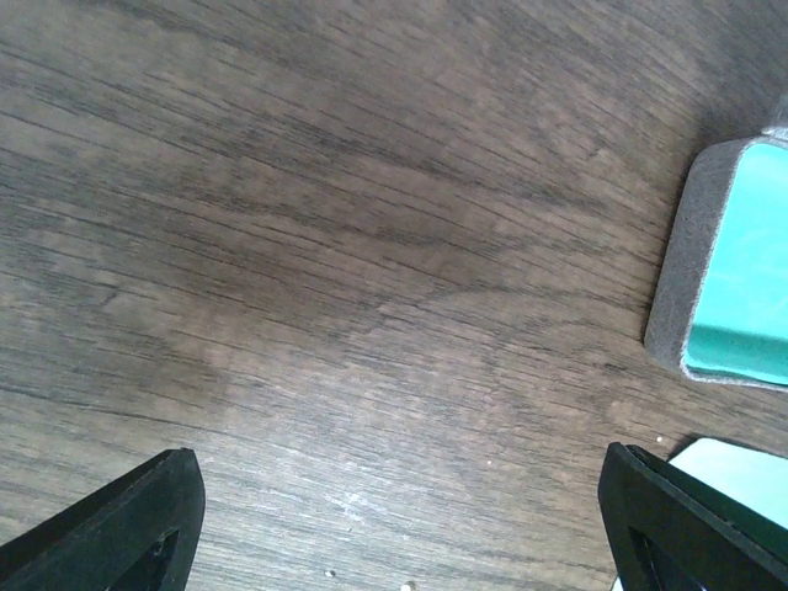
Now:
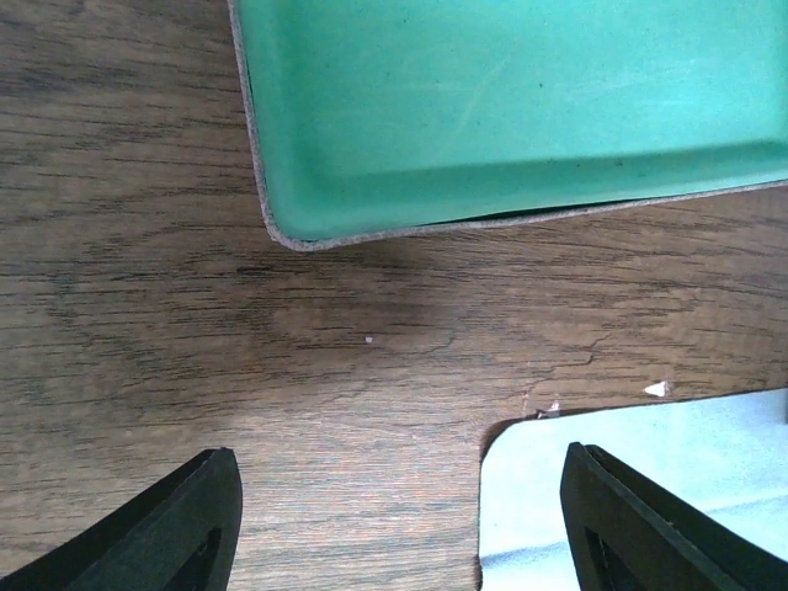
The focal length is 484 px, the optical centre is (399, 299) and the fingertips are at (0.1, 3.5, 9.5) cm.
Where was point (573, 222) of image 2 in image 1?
out of view
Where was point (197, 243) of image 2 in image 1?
[590, 337]
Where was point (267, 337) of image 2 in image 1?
[601, 418]
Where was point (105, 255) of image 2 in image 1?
[533, 328]
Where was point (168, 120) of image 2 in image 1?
[611, 245]
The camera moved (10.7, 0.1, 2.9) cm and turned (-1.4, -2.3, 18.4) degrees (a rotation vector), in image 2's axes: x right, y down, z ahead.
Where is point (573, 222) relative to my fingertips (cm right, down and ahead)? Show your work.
In image 1: out of view, so can't triangulate
Estimated depth ≈ 13.4 cm
Right of the camera = (x − centre x) × depth ÷ focal length = (573 − 399) × 13.4 ÷ 484 = 4.8 cm
Down from the camera = (y − centre y) × depth ÷ focal length = (222 − 299) × 13.4 ÷ 484 = -2.1 cm
Offset = (right, down, depth) − fingertips = (4.8, -2.1, 13.4) − (0.1, 3.5, 9.5) = (4.7, -5.6, 3.9) cm
Between the fingers? no
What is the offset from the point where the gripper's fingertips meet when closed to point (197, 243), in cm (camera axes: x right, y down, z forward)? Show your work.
In image 1: (590, 337)
Lens distortion: small
With the camera's turn undone = (590, 337) rotated by (1.4, 2.3, -18.4) degrees = (613, 259)
Shift in x = 613 − 197 = 416 px
Pixels from centre = 613 − 399 = 214 px
Depth = (focal length × move right − pixels from centre × move ahead) ÷ shift = (484 × 10.7 − 214 × 2.9) ÷ 416 = (5178.8 − 620.6) ÷ 416 = 4558.2 ÷ 416 = 11.0 cm
Right of the camera = (x − centre x) × depth ÷ focal length = (197 − 399) × 11.0 ÷ 484 = -4.6 cm
Down from the camera = (y − centre y) × depth ÷ focal length = (243 − 299) × 11.0 ÷ 484 = -1.3 cm
Offset = (right, down, depth) − fingertips = (-4.6, -1.3, 11.0) − (0.1, 3.5, 9.5) = (-4.7, -4.8, 1.5) cm
Between the fingers? no
